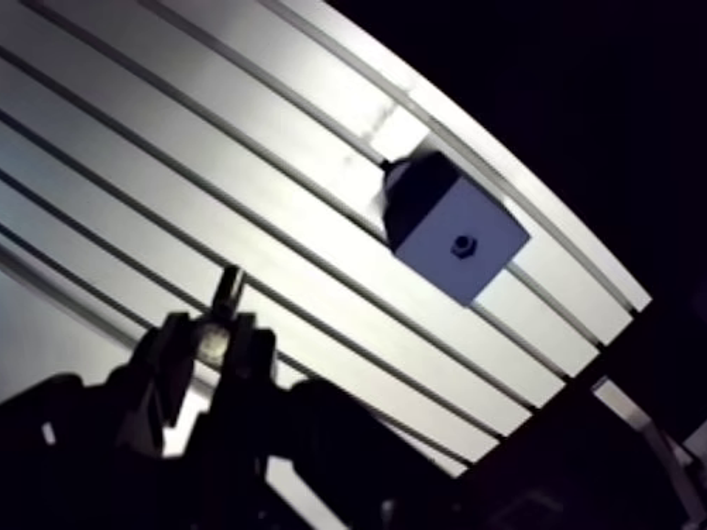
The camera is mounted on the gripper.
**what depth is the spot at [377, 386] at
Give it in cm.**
52.3

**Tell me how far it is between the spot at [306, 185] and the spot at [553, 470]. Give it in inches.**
79.6

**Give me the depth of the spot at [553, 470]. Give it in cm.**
201.6

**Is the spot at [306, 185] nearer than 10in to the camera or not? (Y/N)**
N

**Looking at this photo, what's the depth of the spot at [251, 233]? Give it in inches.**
17.5

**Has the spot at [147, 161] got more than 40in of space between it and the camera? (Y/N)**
N

